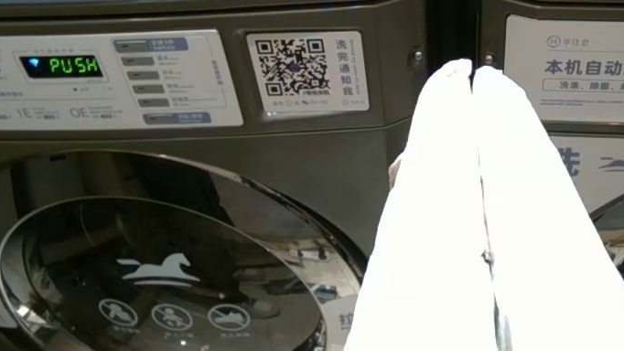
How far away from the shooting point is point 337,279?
76.5cm

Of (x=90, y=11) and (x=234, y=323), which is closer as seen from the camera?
(x=90, y=11)

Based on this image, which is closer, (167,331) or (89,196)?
(89,196)

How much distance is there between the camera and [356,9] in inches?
20.03

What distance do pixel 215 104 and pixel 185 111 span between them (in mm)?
32

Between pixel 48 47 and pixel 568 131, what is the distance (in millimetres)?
484

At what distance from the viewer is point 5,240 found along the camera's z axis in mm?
827

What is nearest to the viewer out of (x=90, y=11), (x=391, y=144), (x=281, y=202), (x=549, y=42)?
(x=549, y=42)

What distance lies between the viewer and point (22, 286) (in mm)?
901

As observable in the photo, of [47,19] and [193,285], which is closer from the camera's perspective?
[47,19]

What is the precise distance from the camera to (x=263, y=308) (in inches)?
32.92

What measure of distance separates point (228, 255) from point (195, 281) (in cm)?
7.6

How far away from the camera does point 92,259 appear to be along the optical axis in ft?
2.711

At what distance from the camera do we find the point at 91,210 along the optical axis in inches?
29.73

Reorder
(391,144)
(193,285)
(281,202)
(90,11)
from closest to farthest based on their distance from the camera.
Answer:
(90,11) < (391,144) < (281,202) < (193,285)

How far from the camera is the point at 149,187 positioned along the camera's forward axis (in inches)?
27.74

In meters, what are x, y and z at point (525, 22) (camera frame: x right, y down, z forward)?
(0.179, -0.130, 0.485)

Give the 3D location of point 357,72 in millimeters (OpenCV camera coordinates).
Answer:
(41, -95, 554)

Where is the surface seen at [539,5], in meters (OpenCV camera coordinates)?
(0.186, -0.141, 0.469)

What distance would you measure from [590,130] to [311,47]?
10.80 inches

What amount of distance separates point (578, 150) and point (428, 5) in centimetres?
20.6

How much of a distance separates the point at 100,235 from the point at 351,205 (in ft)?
1.044

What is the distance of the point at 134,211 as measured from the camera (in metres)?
0.744
